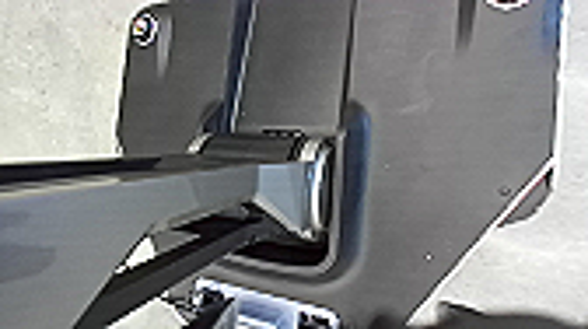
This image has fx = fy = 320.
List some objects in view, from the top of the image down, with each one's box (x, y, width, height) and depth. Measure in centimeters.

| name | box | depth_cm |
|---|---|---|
| dark gray plastic panel | [238, 0, 116, 133] | 48.2 |
| dark gray plastic panel | [119, 0, 115, 154] | 52.5 |
| dark gray plastic panel | [206, 0, 354, 329] | 36.2 |
| silver metal part | [133, 14, 25, 32] | 53.7 |
| silver metal part | [256, 140, 73, 102] | 32.2 |
| gray metal bar | [0, 158, 262, 171] | 12.3 |

